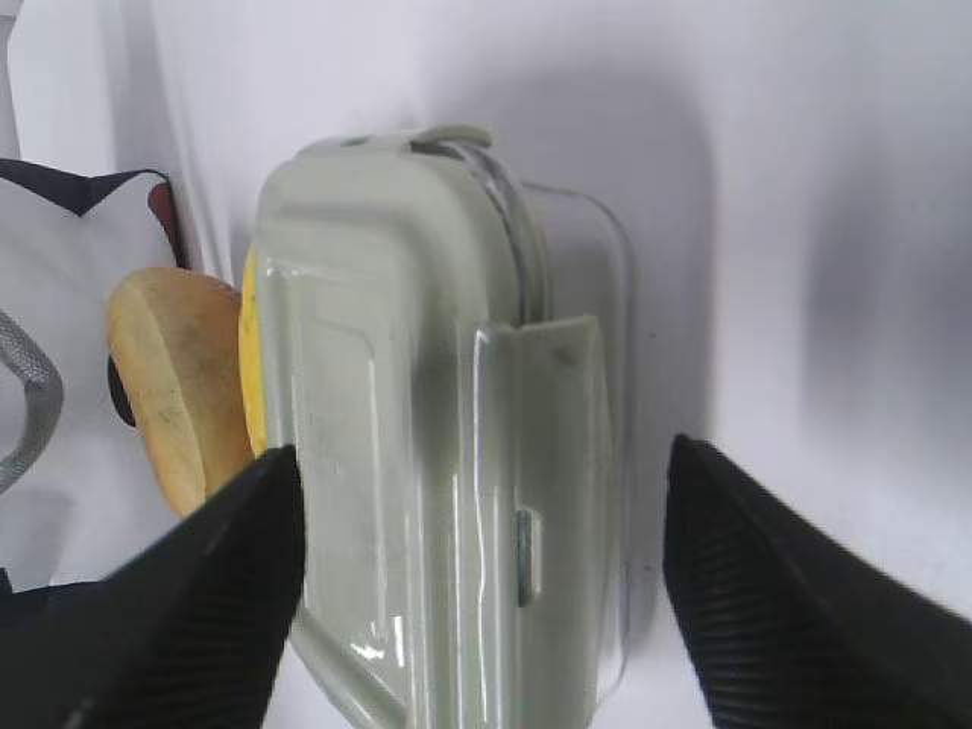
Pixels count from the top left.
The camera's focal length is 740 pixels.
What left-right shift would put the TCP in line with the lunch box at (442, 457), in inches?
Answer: left: 0.3
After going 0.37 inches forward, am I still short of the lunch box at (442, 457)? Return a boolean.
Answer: True
